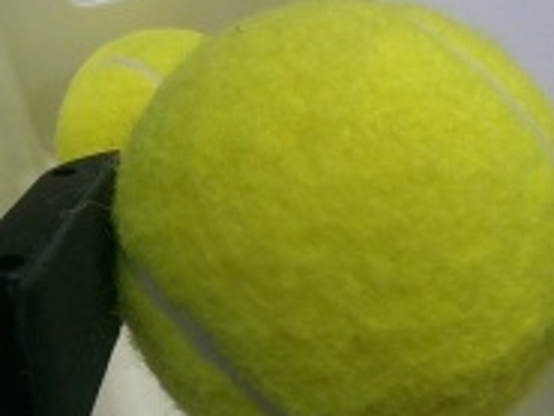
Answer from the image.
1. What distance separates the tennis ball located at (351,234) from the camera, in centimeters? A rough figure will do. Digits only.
8
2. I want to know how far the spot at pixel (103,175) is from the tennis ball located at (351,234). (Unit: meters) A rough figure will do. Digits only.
0.04
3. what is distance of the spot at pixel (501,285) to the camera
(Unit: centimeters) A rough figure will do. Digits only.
8
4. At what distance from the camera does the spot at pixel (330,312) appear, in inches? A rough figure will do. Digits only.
3
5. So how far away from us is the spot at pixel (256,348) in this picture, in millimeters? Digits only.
80
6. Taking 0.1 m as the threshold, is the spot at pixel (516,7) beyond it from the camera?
yes
